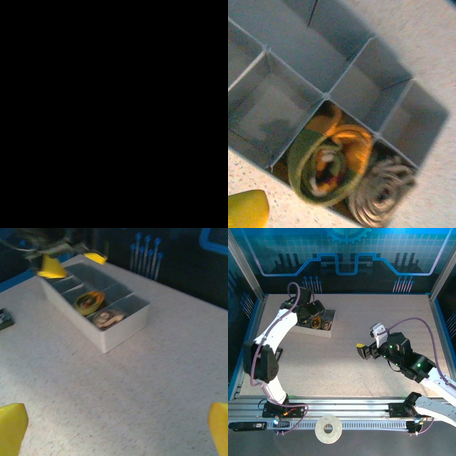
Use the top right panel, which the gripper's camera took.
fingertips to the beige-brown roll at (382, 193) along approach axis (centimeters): 8.1
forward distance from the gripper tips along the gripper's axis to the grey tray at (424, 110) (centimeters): 18.7
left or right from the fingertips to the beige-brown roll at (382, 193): right
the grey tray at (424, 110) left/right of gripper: right
